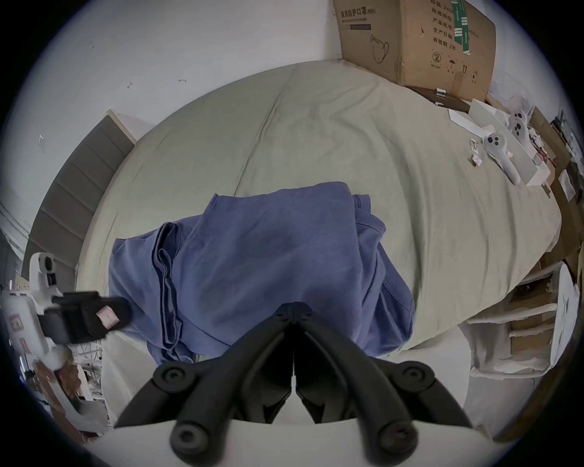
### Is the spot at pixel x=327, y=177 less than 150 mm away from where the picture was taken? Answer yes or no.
no

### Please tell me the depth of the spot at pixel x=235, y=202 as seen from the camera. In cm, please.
approximately 21.7 cm

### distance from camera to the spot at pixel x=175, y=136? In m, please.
approximately 0.450 m

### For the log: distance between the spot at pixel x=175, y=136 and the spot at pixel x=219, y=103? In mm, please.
approximately 205 mm

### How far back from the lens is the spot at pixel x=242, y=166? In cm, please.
approximately 26.1 cm

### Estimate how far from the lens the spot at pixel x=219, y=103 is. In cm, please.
approximately 49.0 cm

